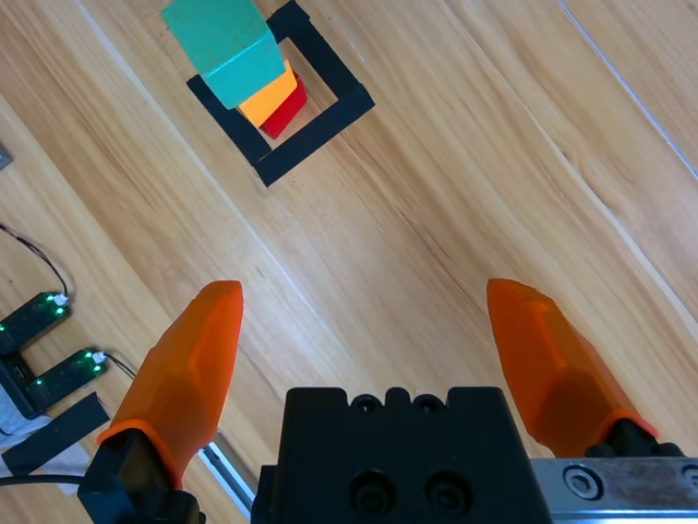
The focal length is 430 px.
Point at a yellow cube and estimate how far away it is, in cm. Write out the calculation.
Position in the image: (257, 108)
Endpoints: (247, 118), (293, 72)
Size in the image = √((293 - 247)² + (118 - 72)²) = 65 px
True size ≈ 4.0 cm
Distance from the camera = focal length × true size / size in the image = 430 × 4.0 / 65 = 26.5 cm
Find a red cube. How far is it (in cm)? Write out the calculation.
Position in the image: (281, 117)
Endpoints: (269, 135), (302, 84)
Size in the image = √((302 - 269)² + (135 - 84)²) = 61 px
True size ≈ 4.3 cm
Distance from the camera = focal length × true size / size in the image = 430 × 4.3 / 61 = 30.3 cm
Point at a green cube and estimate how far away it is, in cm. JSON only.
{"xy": [224, 35], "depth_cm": 20.0}
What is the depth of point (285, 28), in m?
0.321
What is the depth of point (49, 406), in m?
0.315
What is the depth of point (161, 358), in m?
0.095
